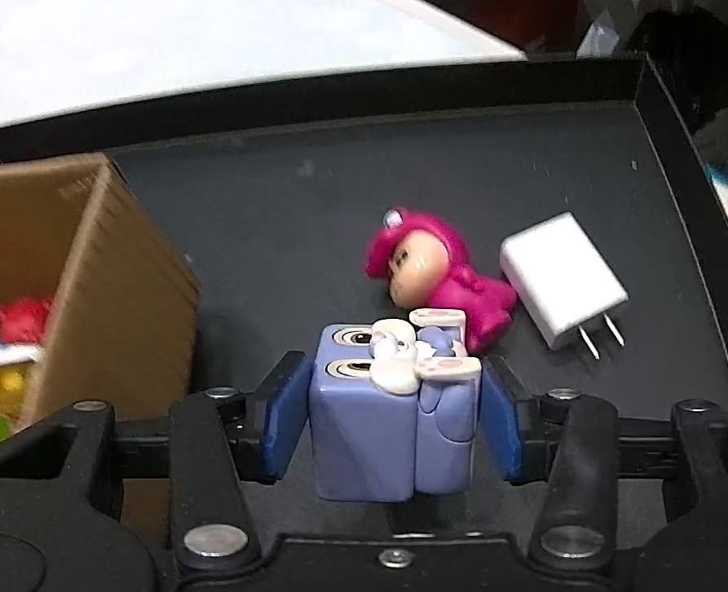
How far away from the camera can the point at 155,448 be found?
92 mm

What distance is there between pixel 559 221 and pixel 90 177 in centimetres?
18.6

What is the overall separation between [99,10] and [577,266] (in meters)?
0.461

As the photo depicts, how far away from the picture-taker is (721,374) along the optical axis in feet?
0.717

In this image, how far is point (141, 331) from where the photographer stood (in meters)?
0.194

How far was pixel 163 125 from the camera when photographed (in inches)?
12.59

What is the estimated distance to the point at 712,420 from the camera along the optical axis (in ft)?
0.269

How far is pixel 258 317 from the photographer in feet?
0.860

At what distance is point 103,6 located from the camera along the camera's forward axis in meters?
0.462

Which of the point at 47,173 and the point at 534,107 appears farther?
the point at 534,107

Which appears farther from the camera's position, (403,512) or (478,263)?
(478,263)

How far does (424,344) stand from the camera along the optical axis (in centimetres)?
13.7

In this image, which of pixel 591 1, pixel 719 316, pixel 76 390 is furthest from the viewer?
pixel 591 1

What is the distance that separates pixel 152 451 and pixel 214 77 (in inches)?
13.02

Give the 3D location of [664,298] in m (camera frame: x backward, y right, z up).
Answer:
(-0.240, 0.129, -0.004)

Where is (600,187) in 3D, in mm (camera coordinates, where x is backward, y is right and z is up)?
(-276, 115, 51)

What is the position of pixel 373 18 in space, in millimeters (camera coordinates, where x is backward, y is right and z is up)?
(-378, 5, 186)

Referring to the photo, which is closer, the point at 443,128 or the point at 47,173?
the point at 47,173

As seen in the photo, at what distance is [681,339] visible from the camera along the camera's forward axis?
230mm

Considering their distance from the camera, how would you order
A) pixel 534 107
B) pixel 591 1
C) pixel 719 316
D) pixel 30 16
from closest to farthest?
pixel 719 316, pixel 534 107, pixel 30 16, pixel 591 1

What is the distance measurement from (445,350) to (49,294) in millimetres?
195

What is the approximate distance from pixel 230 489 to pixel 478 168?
0.247m

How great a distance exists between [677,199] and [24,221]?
290 mm
